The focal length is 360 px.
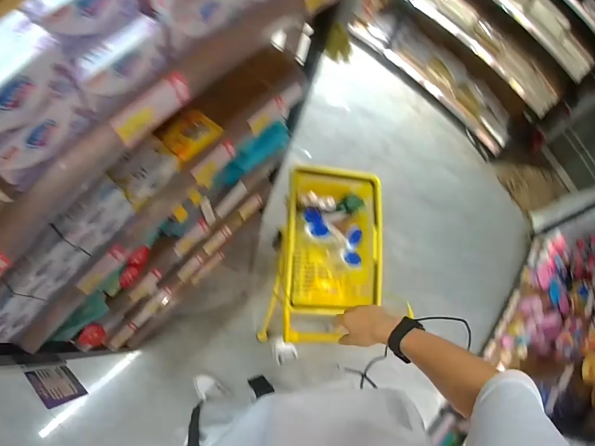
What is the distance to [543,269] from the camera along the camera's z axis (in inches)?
64.44

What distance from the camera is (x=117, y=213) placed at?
45.5 cm

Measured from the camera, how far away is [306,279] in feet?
3.92

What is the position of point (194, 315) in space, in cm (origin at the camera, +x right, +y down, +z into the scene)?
(-39.1, 35.9, 132.2)

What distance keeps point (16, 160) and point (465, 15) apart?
1.94 metres

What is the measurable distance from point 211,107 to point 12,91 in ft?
1.41

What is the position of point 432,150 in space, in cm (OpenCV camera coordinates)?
(74.6, -38.8, 183.7)

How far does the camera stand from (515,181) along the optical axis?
1.99 metres

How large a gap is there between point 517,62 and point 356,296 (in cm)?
146.6

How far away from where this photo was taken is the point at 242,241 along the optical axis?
1453 millimetres

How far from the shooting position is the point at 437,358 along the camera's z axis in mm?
430

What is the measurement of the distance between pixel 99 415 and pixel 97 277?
1016 mm

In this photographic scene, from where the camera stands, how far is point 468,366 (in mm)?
393

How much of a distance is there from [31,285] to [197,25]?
1.230 feet

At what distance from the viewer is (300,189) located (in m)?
1.09

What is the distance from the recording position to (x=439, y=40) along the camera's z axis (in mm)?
1868

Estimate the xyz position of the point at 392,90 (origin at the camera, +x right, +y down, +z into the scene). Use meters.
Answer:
(0.576, -0.743, 1.919)
